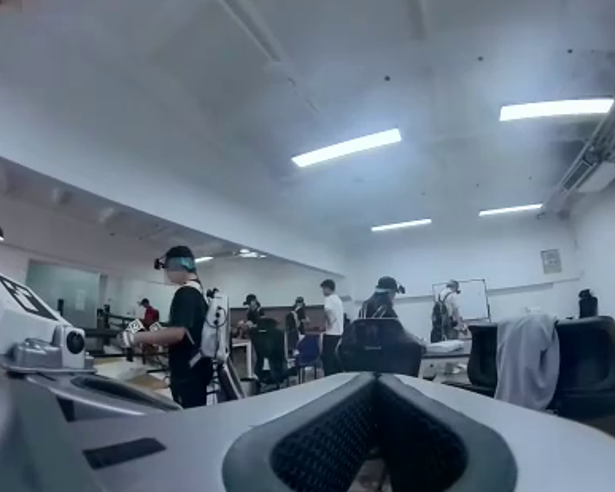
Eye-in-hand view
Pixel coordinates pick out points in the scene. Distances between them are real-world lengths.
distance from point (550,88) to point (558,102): 1.03m.
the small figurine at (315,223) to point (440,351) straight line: No small figurine in this image.
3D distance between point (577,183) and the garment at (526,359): 4.40m.
